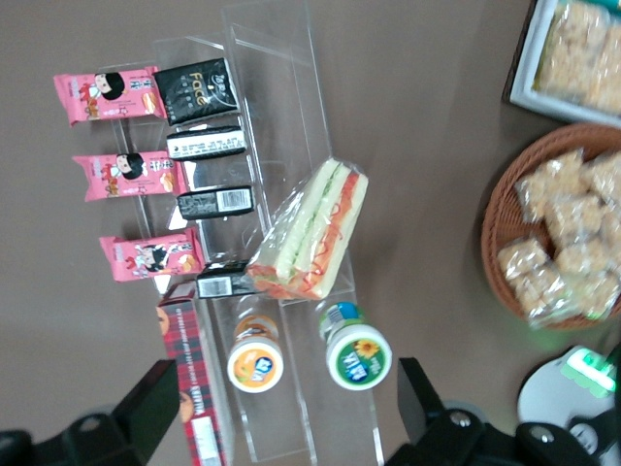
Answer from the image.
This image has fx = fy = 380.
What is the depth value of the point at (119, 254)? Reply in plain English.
Depth: 43.8 centimeters.
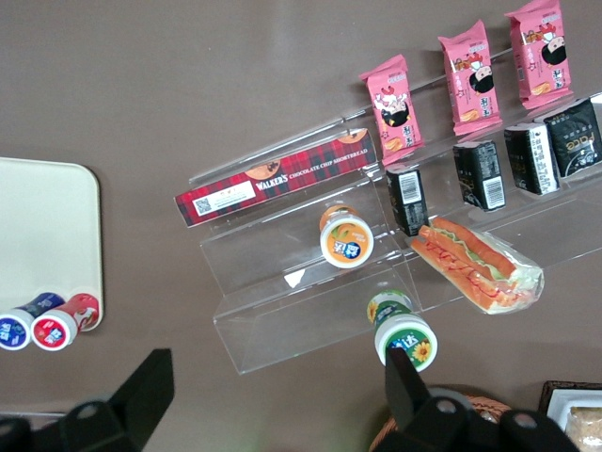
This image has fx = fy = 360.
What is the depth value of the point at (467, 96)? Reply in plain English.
Depth: 43.6 centimeters.
